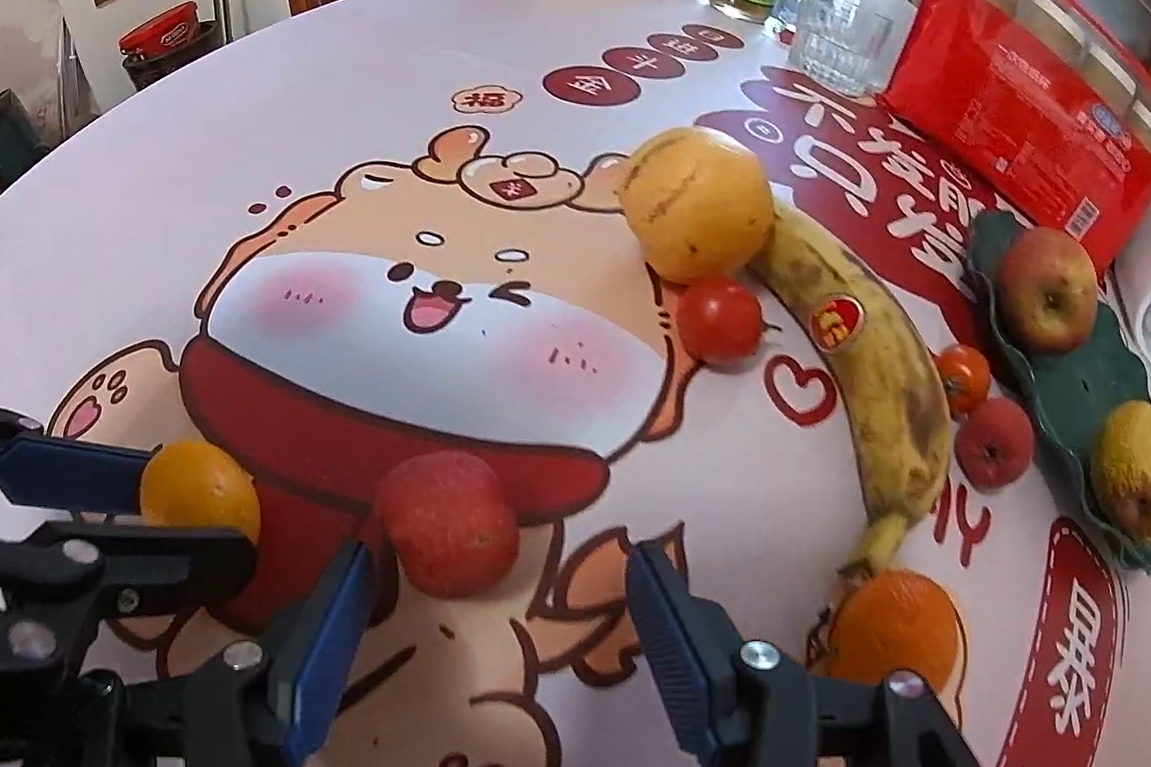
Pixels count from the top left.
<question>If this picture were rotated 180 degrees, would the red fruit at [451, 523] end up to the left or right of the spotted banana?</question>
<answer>Right</answer>
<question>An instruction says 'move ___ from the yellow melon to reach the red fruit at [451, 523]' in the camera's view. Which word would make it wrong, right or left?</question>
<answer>Right</answer>
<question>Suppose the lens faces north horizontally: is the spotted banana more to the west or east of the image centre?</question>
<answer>East</answer>
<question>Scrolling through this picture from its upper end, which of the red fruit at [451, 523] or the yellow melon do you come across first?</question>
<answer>The yellow melon</answer>
